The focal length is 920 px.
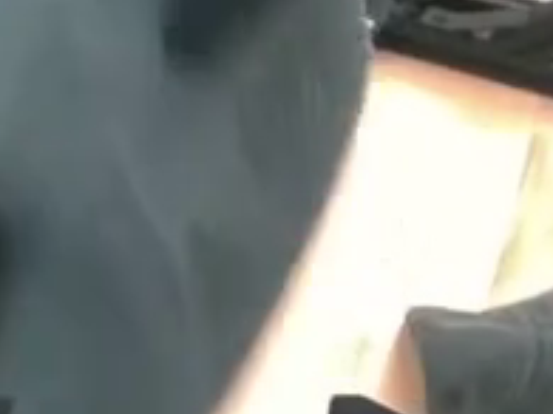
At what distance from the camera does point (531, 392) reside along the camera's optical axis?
0.402m

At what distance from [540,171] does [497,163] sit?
0.024 m

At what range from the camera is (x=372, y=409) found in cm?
10.2

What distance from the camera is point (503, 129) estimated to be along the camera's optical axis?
23.16 inches

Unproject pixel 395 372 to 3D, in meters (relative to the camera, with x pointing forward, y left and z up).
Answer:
(0.438, -0.053, -0.077)

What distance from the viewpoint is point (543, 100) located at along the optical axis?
2.014 ft

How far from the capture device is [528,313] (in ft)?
1.407

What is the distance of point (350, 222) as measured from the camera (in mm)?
506

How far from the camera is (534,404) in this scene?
40.3cm

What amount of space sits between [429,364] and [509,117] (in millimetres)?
234

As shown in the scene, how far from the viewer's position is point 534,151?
1.893ft

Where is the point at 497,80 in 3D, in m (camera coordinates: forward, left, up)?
(0.621, -0.133, 0.077)
